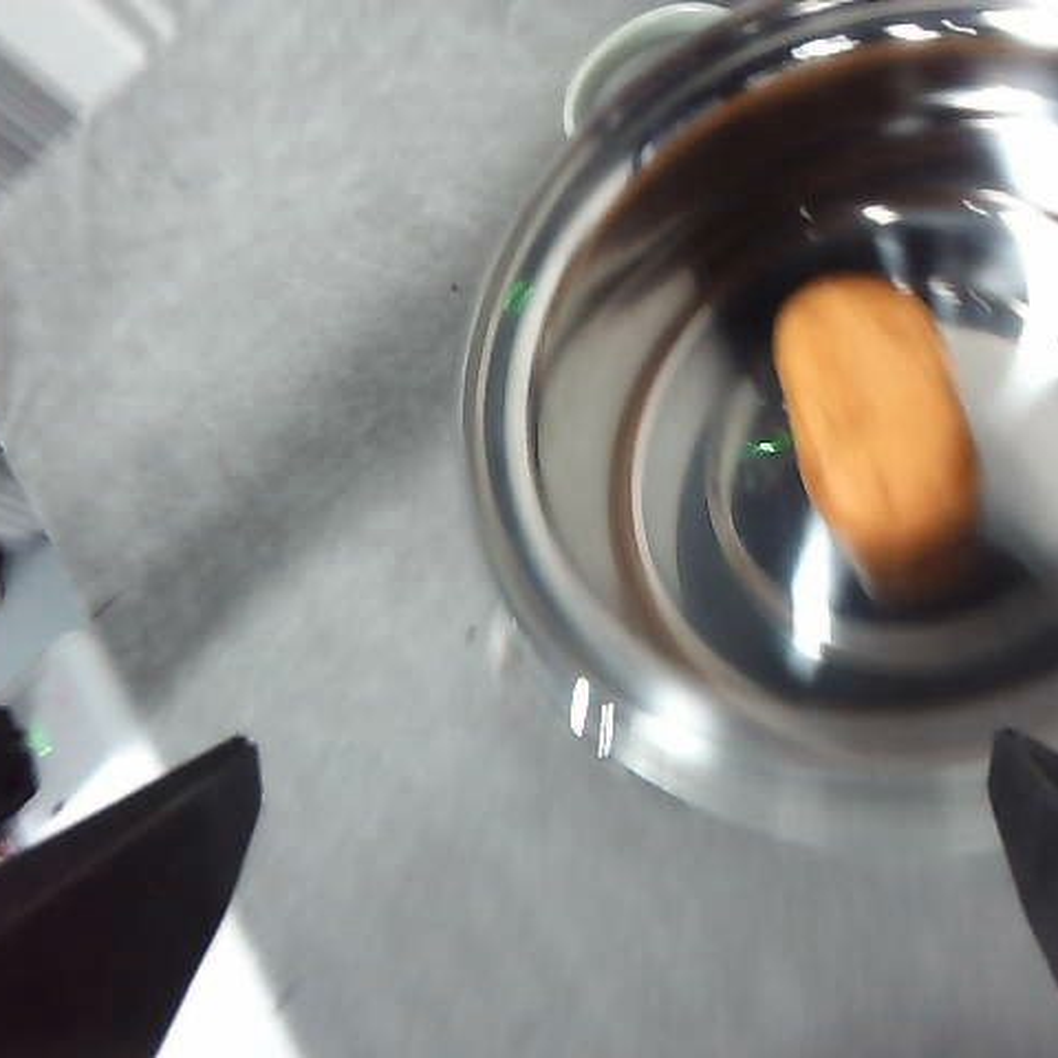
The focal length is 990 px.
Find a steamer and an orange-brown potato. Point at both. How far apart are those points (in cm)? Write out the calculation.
Steamer: at (565, 422), depth: about 30.7 cm
Orange-brown potato: at (876, 430), depth: about 28.9 cm
Gap in the image plane: about 9.1 cm
Depth gap = 30.7 - 28.9 = 1.8 cm
Straight-line distance = sqrt(gap in the image plane^2 + depth gap^2) = sqrt(9.1^2 + 1.8^2) = 9.3 cm
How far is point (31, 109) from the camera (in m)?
1.274
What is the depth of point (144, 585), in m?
0.507
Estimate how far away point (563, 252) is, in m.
0.306
